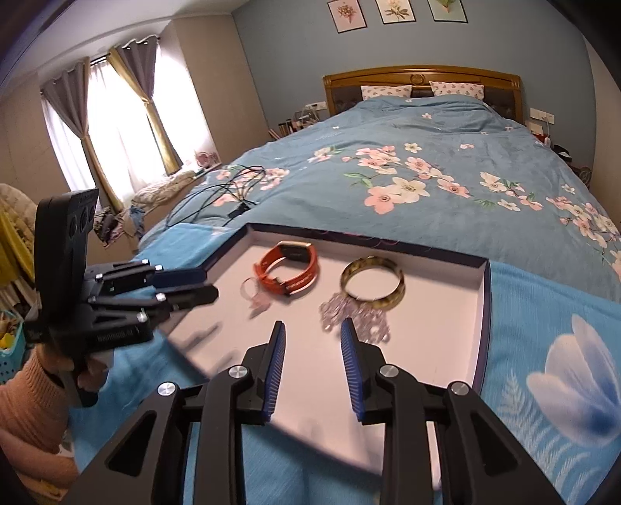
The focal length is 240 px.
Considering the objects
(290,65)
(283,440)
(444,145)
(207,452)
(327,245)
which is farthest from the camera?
(290,65)

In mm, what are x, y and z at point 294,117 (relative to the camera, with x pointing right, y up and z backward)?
(-189, 1690, -2281)

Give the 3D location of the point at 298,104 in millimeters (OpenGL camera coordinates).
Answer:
(-148, 1810, -2175)

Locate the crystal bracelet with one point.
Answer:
(353, 315)

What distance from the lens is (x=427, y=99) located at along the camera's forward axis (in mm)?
1283

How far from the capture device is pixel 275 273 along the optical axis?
0.272m

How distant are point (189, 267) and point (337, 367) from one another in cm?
26.9

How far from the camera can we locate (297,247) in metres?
0.261

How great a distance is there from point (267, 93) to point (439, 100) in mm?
1963

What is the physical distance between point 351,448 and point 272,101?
9.993ft

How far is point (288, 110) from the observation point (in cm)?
228.2

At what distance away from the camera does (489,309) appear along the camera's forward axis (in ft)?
0.458

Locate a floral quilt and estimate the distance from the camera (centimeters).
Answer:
[427, 175], 52.4 centimeters

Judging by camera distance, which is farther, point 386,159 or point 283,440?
point 386,159

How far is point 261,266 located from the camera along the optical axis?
0.858 ft

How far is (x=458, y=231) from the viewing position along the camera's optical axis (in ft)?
1.146

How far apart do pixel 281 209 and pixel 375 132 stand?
0.606 meters

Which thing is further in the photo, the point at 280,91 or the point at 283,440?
the point at 280,91

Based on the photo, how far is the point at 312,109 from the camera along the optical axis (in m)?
2.124
